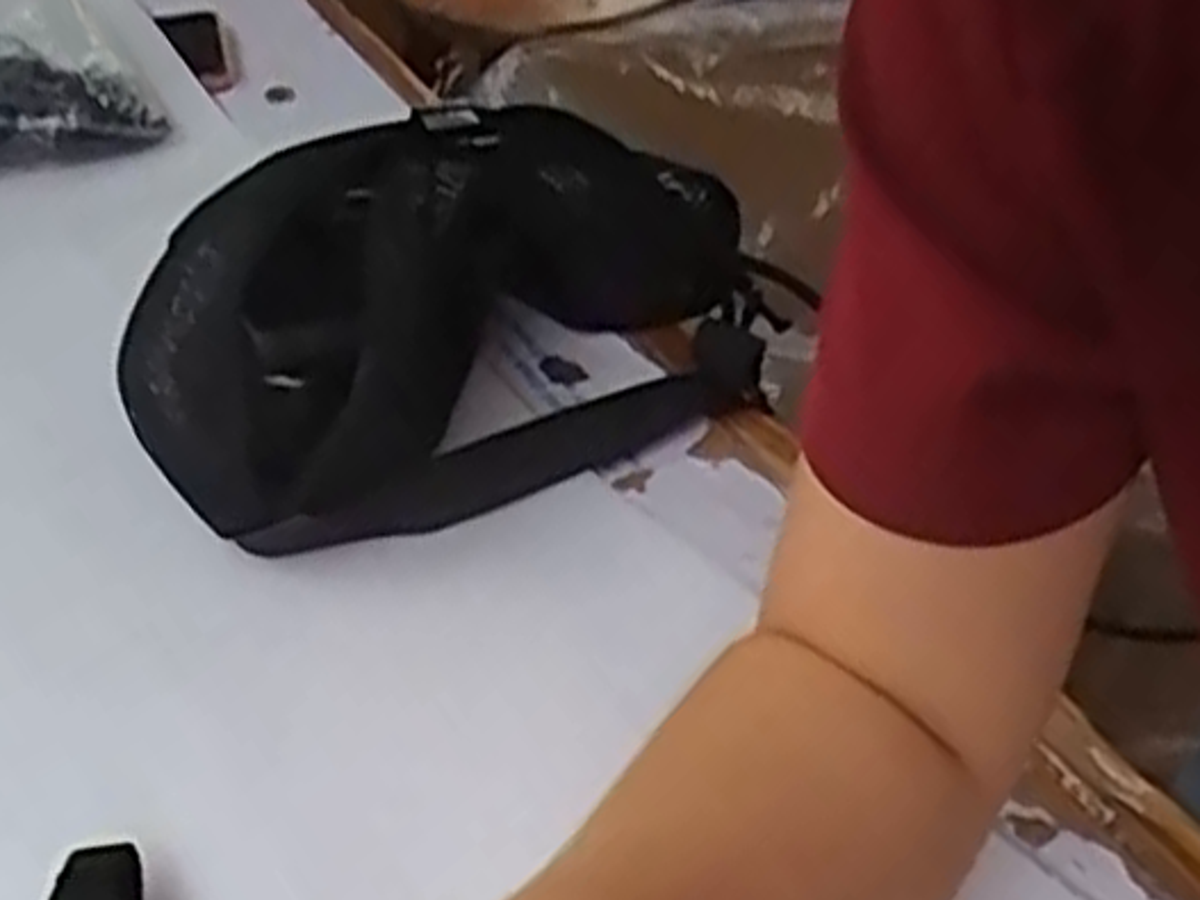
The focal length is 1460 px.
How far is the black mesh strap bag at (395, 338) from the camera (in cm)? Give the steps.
Endpoints: (117, 390), (737, 241)
True span ~ 23.6 cm
Span in the image = sqrt((737 - 117)**2 + (390 - 241)**2) = 638 px
Distance = focal length * true span / span in the image = 1460 * 23.6 / 638 = 54.0 cm
